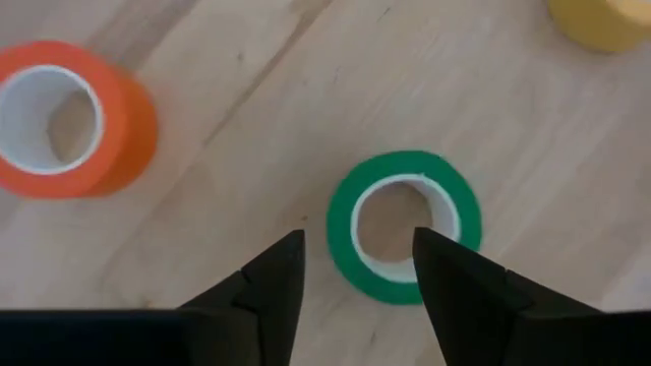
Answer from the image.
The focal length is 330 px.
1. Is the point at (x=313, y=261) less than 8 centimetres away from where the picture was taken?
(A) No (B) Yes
(A)
